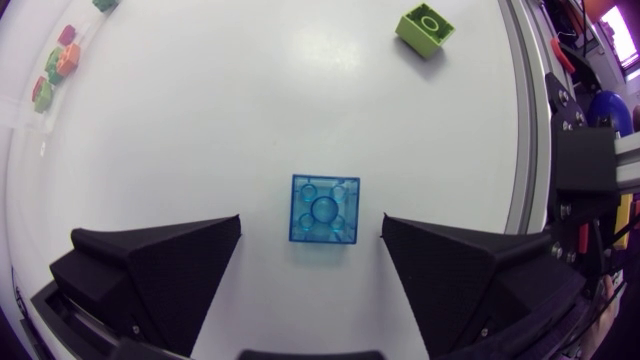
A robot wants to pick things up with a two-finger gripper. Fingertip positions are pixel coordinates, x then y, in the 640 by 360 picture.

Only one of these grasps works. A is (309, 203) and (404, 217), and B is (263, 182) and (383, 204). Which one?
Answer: B

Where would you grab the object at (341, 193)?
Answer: [[272, 204], [372, 210]]

